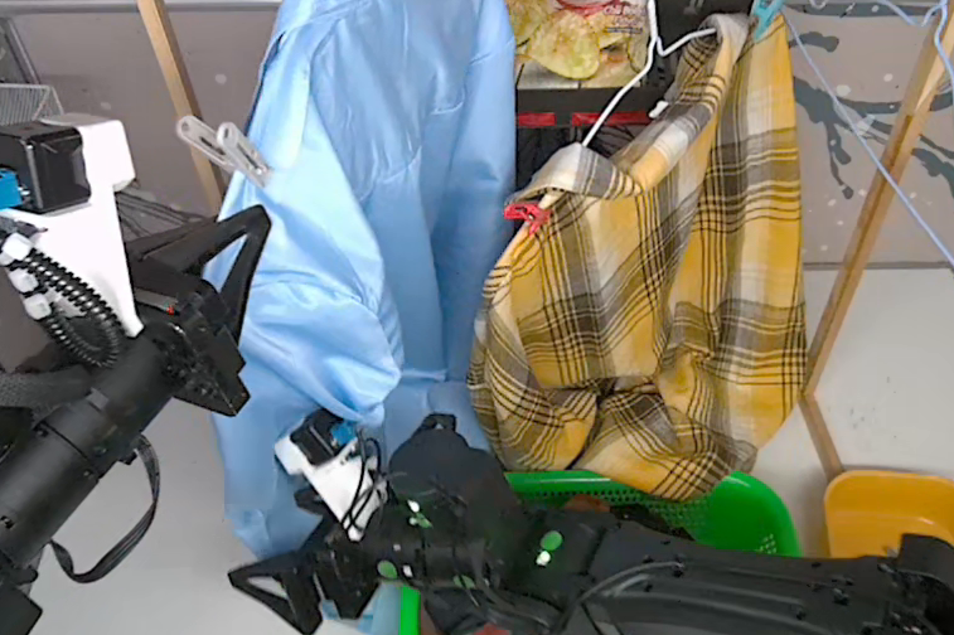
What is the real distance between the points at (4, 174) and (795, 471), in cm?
87.6
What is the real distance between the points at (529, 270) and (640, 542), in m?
0.24
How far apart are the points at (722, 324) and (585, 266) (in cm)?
29.4
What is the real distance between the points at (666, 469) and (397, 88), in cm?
48.3
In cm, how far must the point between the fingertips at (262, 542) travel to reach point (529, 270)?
30.4
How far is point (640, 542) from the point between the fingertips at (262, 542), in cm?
31.5
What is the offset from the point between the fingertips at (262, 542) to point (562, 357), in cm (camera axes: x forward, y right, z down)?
17.8, 25.1, -14.6
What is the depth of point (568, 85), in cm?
89.0
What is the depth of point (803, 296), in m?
0.99
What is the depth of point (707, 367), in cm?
103.5
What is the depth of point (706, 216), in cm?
94.9
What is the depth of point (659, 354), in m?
1.00
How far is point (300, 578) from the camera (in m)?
0.64
